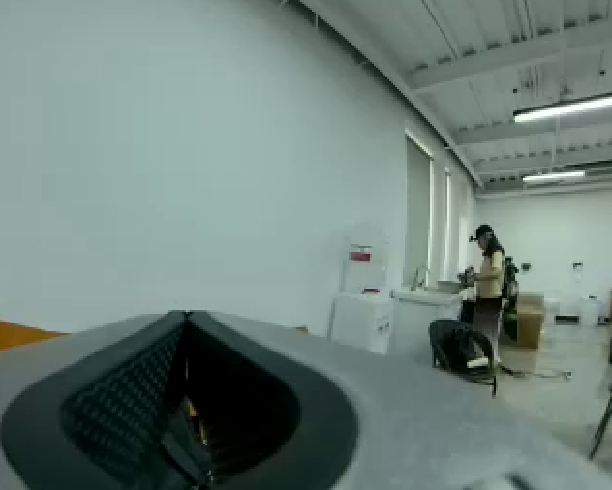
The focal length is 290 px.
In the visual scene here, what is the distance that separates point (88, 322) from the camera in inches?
33.78

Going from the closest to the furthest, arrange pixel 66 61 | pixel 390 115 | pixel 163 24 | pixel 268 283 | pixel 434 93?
pixel 66 61 < pixel 163 24 < pixel 268 283 < pixel 390 115 < pixel 434 93

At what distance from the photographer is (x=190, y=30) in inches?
41.60

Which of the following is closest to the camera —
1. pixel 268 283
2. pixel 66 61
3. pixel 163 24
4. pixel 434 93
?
pixel 66 61

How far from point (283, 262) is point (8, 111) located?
143.7 cm

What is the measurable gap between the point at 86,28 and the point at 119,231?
2.760 feet

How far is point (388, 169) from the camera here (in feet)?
8.456

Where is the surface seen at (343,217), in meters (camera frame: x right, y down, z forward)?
(0.253, -0.176, 2.046)

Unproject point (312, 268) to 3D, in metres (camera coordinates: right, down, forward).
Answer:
(0.041, 0.136, 1.816)

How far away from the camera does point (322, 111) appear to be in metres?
1.846

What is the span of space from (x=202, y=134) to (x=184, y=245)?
49.7 centimetres

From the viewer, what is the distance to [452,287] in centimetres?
327.7

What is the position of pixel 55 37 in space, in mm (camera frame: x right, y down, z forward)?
(-859, -735, 604)

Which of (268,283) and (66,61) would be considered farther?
(268,283)

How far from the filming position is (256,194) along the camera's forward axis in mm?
1437

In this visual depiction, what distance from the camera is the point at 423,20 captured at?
192.7cm

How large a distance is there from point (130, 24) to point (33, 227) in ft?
3.072

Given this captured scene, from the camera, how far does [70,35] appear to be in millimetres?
648

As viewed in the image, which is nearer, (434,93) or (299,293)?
(299,293)

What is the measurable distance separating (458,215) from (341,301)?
3.613 meters

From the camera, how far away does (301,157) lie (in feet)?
5.534

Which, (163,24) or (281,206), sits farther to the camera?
(281,206)

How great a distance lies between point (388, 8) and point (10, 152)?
98.13 inches
